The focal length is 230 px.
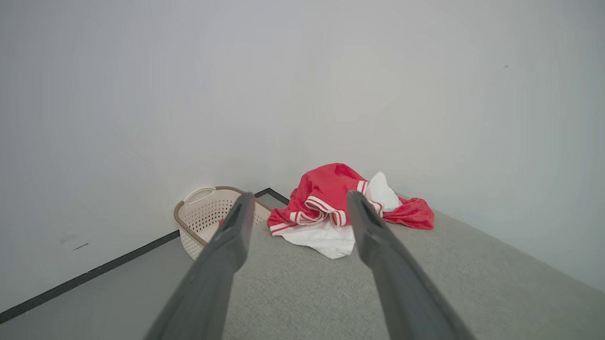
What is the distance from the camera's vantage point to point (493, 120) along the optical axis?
549 millimetres

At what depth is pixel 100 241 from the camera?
546 millimetres

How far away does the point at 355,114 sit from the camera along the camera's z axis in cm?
72.8

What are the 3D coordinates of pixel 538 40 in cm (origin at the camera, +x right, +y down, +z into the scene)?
(50.4, -26.2, 47.0)

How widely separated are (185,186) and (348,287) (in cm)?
57.5

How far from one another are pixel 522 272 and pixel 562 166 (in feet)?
1.090

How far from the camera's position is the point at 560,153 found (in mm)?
496

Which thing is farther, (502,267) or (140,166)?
(140,166)

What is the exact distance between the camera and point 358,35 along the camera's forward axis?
25.44 inches

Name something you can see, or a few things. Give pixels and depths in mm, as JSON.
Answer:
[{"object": "garment", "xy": [326, 189], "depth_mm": 404}, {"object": "basket", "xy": [203, 213], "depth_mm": 750}]

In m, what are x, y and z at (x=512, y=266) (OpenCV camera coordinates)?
(0.335, 0.168, 0.357)

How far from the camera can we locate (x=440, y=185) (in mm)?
661

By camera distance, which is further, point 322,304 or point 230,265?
point 322,304

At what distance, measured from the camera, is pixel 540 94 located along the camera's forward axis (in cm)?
49.0

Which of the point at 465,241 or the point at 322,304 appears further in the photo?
the point at 465,241

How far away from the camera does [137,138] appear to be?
53.8cm

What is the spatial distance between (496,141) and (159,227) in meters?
0.930

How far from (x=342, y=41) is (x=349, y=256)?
1.966 feet
